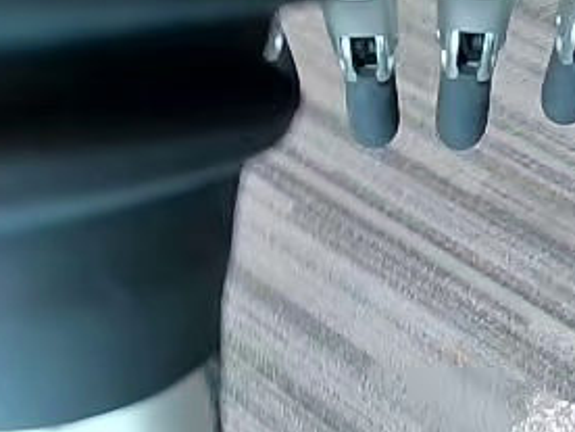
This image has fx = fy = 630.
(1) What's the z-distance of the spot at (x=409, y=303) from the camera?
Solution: It's 22.7 inches away.
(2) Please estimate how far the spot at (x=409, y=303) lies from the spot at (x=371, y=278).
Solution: Looks like 1.8 inches.
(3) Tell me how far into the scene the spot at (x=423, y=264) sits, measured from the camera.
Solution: About 22.7 inches from the camera.
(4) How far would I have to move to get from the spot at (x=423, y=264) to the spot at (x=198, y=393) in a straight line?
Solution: Roughly 19.8 inches.
